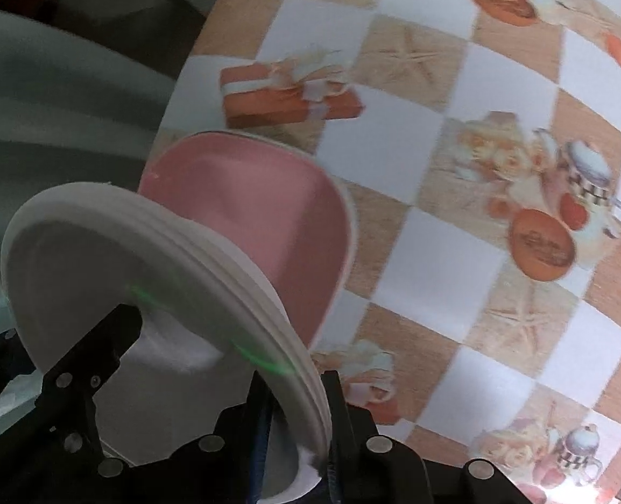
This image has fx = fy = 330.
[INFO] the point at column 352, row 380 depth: 21.7 cm.
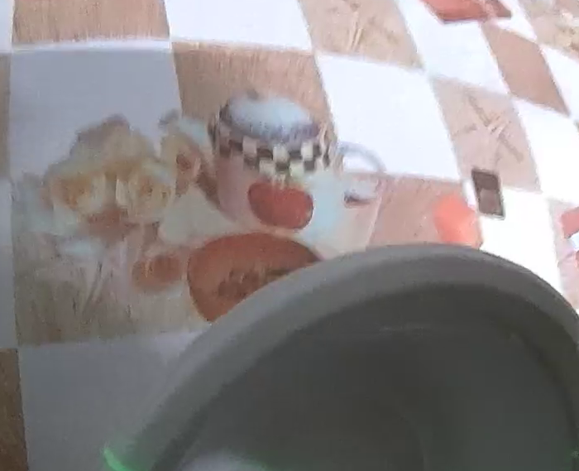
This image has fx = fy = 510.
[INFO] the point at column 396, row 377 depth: 13.0 cm.
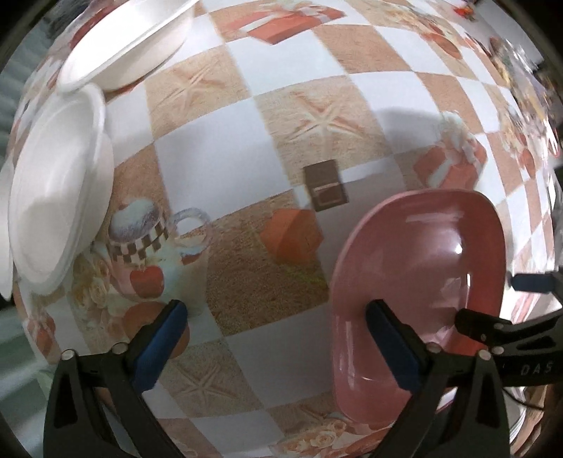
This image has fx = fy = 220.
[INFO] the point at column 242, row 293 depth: 13.3 cm.
